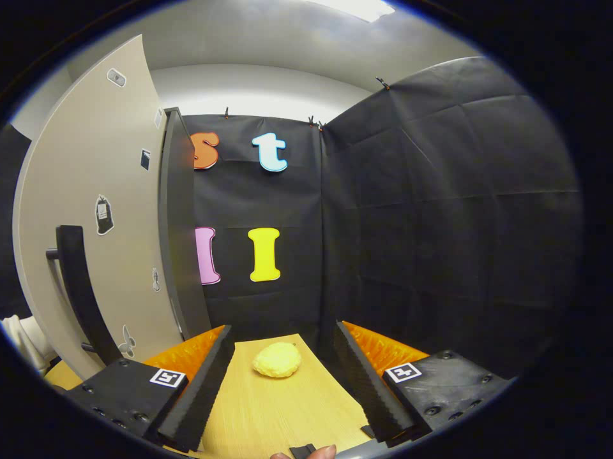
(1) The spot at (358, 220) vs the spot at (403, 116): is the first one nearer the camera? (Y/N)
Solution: N.
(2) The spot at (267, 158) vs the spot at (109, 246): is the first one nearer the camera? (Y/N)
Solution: N.
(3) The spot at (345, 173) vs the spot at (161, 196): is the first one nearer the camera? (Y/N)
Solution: N.
